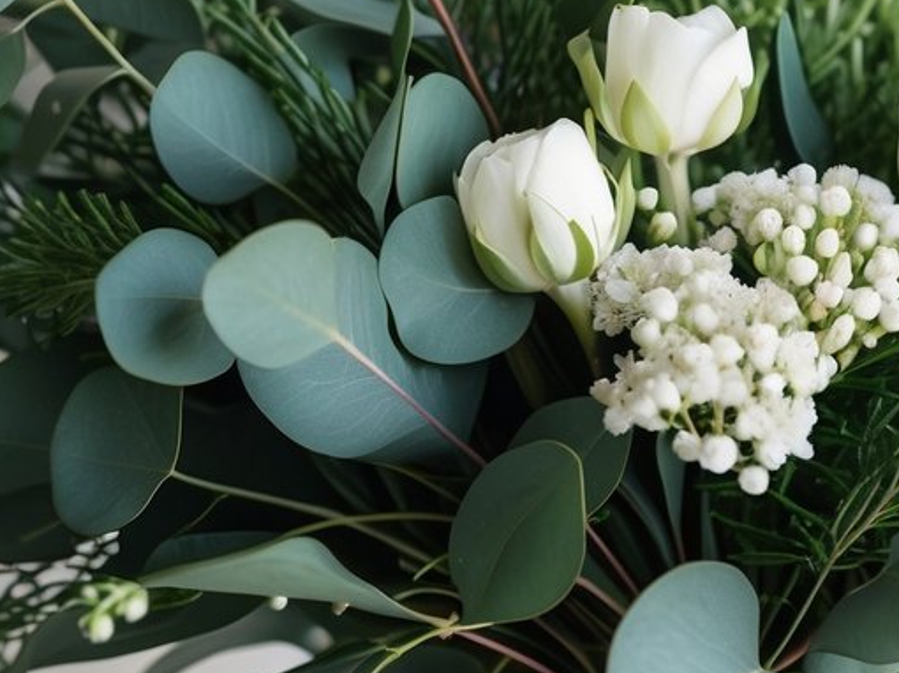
Width across the white tulip at [668, 80], please. Answer in inches. A rough figure will do.

Approximately 2 inches.

Estimate depth: the sage green leaf at [275, 576]. Answer in inches. A rough figure will do.

Approximately 24 inches.

The white filler flower at [709, 360] width? Answer in inches. A rough figure will do.

Approximately 3 inches.

What's your best estimate of how long the sage green leaf at [275, 576] is? Answer in inches. A rough figure will do.

Approximately 3 inches.

